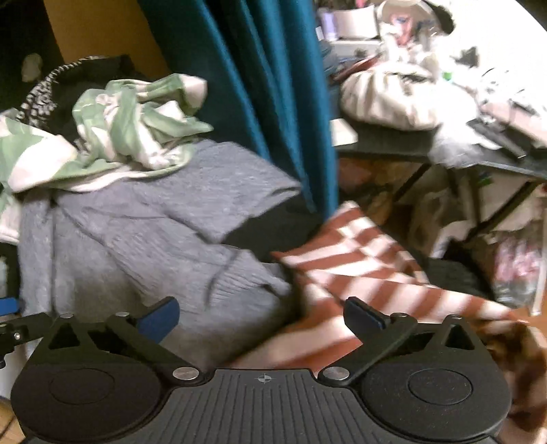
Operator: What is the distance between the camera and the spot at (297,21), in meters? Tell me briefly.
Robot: The depth of the spot at (297,21) is 0.216 meters.
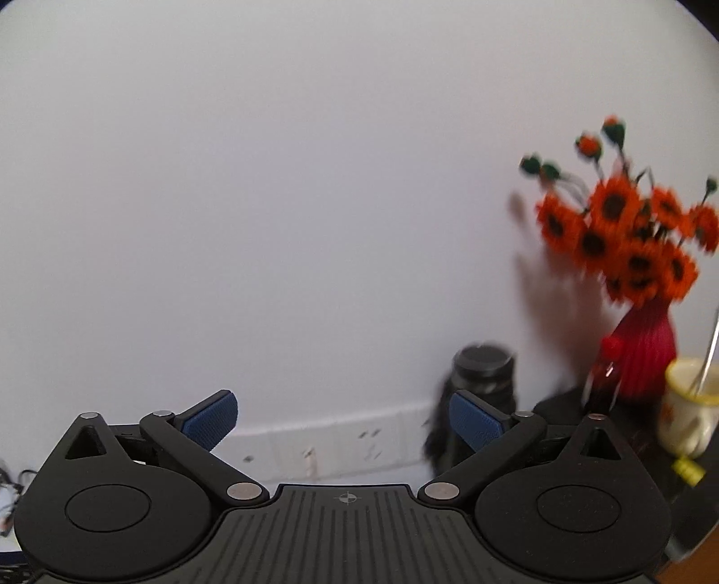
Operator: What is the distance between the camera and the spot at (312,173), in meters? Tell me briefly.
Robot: The depth of the spot at (312,173) is 0.331 meters.
